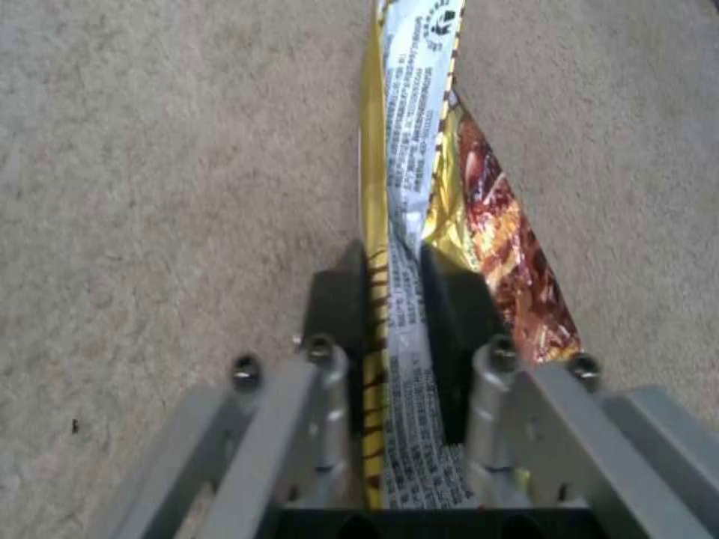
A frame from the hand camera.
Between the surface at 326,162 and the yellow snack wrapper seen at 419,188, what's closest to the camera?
the yellow snack wrapper seen at 419,188
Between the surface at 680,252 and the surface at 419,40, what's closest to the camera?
the surface at 419,40
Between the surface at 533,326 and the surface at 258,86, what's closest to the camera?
the surface at 533,326
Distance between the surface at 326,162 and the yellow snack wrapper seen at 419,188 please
about 2.0in
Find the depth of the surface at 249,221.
about 5.7in
